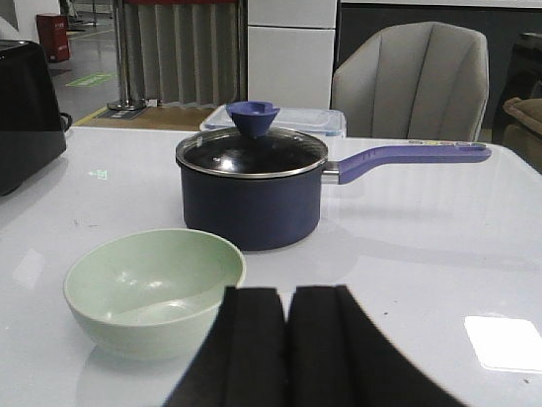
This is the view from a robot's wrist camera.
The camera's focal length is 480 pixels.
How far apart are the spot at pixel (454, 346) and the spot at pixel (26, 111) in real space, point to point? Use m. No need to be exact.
Approximately 0.59 metres.
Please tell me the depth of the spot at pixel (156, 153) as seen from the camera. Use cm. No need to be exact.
Around 81 centimetres.
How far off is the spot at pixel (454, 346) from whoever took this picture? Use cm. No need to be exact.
It's 40 centimetres away.
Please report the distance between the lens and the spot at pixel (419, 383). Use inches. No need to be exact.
It's roughly 3 inches from the lens.
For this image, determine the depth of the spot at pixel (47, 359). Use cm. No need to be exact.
I'd estimate 38 centimetres.
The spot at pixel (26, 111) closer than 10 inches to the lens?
No
